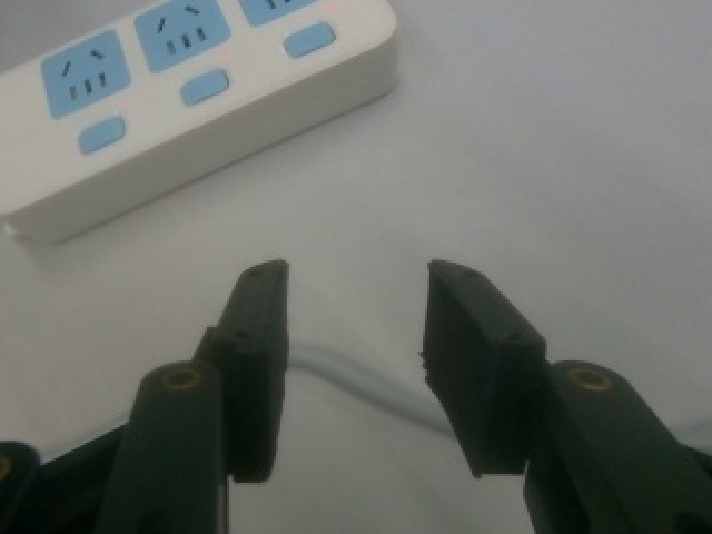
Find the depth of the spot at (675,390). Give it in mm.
Approximately 152 mm.
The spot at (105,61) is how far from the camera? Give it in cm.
About 18.2 cm from the camera.
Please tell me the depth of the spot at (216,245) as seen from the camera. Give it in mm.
Looks like 183 mm.
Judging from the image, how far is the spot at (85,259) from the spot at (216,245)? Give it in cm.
Just about 5.6 cm.
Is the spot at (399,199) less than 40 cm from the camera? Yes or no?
Yes.
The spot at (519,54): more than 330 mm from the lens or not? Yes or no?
No.
